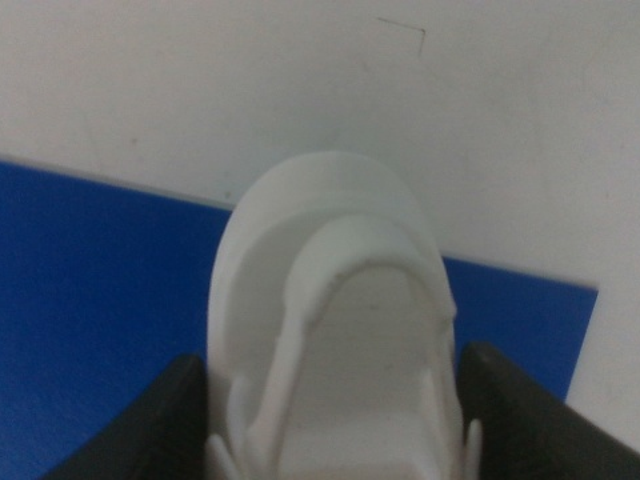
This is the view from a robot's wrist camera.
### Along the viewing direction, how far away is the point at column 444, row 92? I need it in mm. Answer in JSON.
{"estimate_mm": 163}

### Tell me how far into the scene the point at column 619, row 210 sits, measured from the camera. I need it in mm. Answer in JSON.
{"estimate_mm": 172}

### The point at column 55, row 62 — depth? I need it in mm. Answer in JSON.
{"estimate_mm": 155}

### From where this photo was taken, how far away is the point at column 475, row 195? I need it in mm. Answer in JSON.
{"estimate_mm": 168}

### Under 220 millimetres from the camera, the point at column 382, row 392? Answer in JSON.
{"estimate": true}

